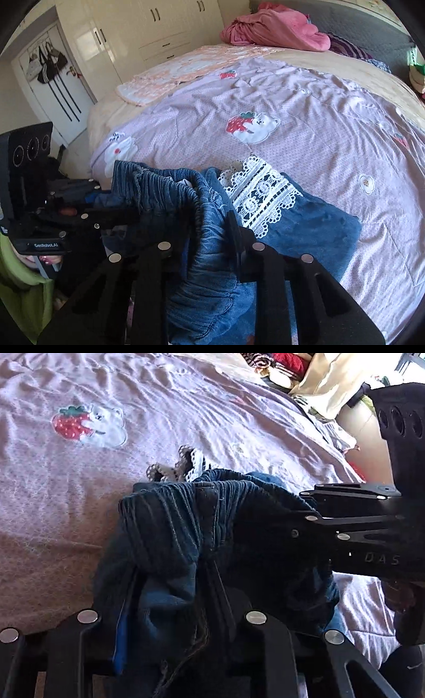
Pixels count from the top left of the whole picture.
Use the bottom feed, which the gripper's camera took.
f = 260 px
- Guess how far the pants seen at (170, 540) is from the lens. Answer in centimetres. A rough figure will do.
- Approximately 11 cm.
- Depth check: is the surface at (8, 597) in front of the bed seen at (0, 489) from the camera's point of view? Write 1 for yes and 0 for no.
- 1
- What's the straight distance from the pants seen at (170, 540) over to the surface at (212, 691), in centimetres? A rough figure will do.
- Approximately 7 cm.
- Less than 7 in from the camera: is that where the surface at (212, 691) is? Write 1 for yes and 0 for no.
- 1
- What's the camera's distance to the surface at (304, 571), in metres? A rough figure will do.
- Approximately 0.15 m.
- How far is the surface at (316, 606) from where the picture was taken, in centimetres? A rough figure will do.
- Approximately 15 cm.
